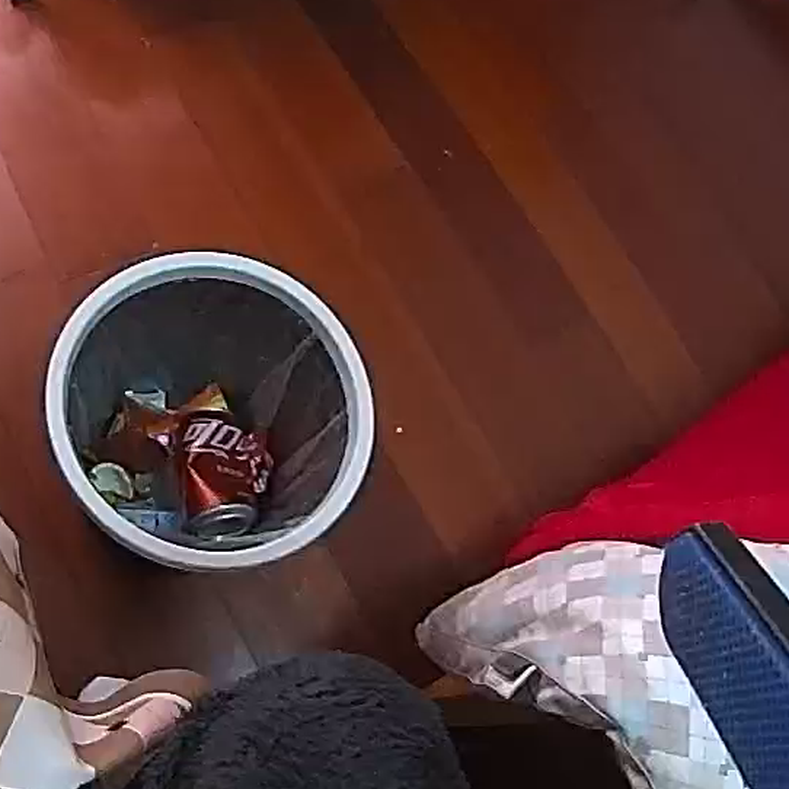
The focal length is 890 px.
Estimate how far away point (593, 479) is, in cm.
102.5
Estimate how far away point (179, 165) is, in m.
1.081
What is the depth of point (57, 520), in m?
0.843
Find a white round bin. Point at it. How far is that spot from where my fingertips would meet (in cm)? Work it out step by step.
Where the fingertips would meet: pixel (285, 497), depth ≈ 13.1 cm
White round bin: pixel (179, 320), depth ≈ 76.3 cm
Ahead = object depth - fingertip depth = 76.3 - 13.1 = 63.2 cm
Right of the fingertips ≈ -9.1 cm
Down from the fingertips ≈ 1.3 cm
Straight-line distance = √(ahead² + right² + down²) = √(63.2² + (-9.1)² + 1.3²) = 63.9 cm
